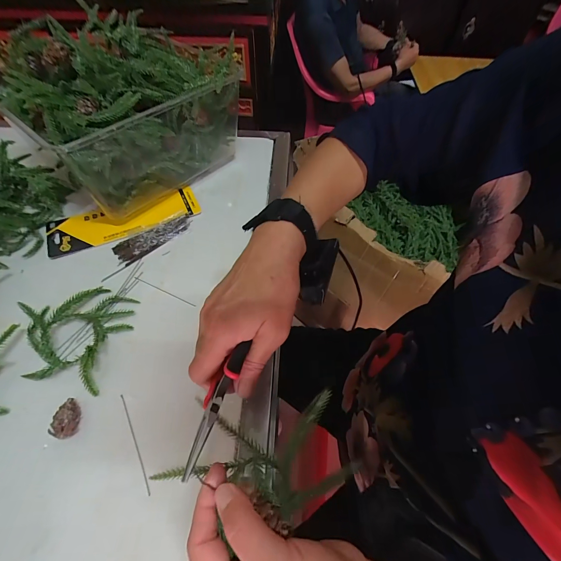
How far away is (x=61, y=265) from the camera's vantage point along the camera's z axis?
0.41m

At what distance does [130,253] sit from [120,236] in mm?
43

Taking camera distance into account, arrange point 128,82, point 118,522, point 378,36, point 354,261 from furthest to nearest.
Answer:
1. point 378,36
2. point 354,261
3. point 128,82
4. point 118,522

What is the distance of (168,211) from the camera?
49.3cm

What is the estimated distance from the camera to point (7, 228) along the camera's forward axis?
405mm

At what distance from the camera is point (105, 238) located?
0.44m

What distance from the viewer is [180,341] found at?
349mm

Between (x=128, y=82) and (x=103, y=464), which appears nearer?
(x=103, y=464)

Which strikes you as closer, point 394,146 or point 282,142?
point 394,146

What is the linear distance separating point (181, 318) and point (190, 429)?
12.7cm

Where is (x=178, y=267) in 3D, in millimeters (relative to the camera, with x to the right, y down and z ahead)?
(-144, -19, 415)

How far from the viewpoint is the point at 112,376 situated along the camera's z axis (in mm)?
326

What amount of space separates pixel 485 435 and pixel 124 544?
0.30 metres

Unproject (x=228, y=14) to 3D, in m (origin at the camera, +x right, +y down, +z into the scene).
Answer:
(-0.133, -0.679, 0.755)

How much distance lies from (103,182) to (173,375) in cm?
27.7

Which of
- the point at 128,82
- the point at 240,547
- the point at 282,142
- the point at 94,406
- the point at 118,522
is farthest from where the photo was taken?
the point at 282,142

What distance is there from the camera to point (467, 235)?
0.733 feet

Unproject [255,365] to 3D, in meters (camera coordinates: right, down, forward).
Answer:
(-0.020, 0.066, 0.231)

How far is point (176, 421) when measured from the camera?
30.6 centimetres

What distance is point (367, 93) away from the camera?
126.1 centimetres

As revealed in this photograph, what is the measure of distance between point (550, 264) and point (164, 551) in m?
0.36

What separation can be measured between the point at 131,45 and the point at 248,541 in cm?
58.4

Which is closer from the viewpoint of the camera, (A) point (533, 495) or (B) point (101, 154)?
(A) point (533, 495)
